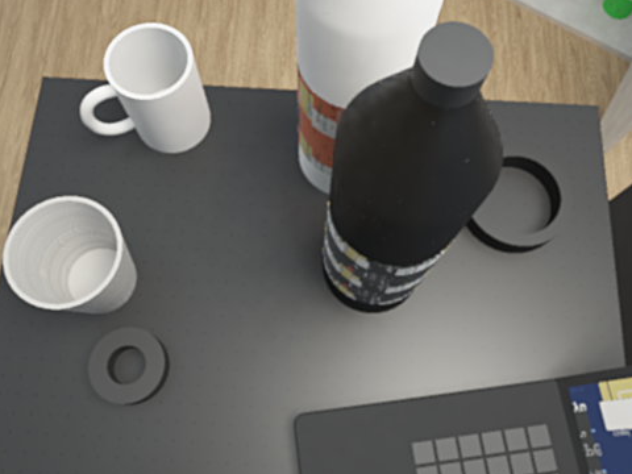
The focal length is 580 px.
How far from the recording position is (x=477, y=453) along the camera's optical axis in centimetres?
46.5

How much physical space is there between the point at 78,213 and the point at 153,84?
16.2 cm

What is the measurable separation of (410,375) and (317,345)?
0.083 meters

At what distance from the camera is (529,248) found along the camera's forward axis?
0.518 metres

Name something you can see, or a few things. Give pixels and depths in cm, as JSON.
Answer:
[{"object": "cup", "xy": [70, 257], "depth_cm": 50.9}, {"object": "mug", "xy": [153, 73], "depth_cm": 54.7}, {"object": "bottle", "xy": [410, 170], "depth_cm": 27.0}]

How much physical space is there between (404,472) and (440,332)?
0.393 feet

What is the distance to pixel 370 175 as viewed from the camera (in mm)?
284

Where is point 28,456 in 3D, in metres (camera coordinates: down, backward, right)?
(0.179, -0.470, -0.234)

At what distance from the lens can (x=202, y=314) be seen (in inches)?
20.06

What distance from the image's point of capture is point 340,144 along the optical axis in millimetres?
300

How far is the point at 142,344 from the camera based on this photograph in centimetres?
48.2

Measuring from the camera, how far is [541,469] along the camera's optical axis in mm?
462

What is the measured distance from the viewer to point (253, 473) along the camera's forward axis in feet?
1.540

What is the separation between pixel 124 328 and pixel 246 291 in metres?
0.107

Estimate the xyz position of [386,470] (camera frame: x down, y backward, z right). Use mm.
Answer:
(186, -461, 56)
